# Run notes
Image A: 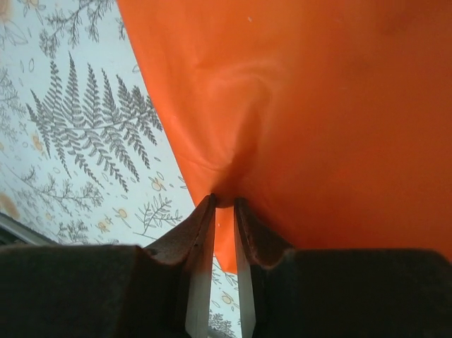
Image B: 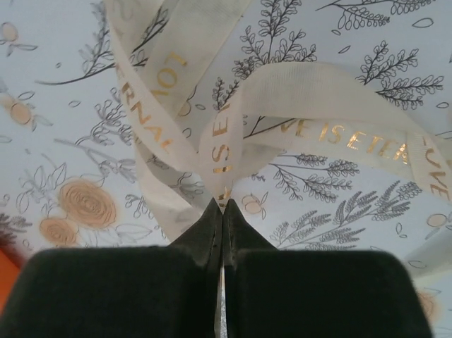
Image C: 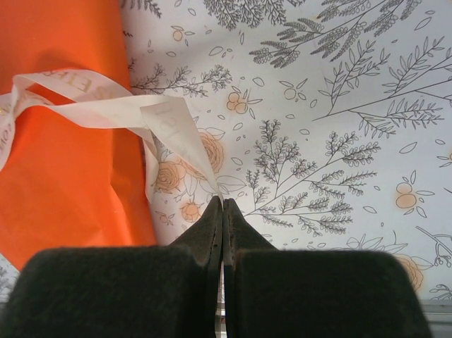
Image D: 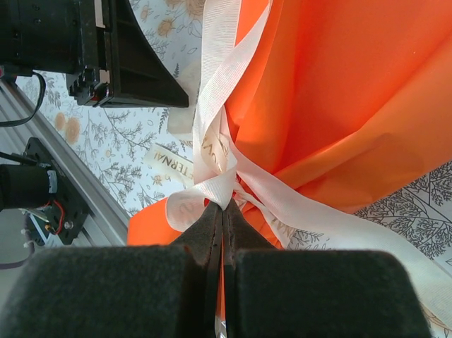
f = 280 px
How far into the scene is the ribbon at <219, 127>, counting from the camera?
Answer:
Around 16.7 cm
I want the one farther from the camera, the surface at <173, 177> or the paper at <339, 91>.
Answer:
The surface at <173, 177>
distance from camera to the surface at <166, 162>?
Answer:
Around 30.3 cm
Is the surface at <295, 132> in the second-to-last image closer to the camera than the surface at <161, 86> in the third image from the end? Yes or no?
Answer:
No
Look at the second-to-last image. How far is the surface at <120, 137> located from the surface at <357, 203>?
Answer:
Around 18.3 cm
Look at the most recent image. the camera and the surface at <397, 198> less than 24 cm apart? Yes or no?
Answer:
Yes
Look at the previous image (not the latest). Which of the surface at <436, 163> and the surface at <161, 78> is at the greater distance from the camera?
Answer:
The surface at <161, 78>
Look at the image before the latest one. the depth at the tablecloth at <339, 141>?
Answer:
Around 19.7 cm
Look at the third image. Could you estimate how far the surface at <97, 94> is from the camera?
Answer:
Around 18.3 cm
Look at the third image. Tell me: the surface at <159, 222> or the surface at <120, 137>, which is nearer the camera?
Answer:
The surface at <120, 137>
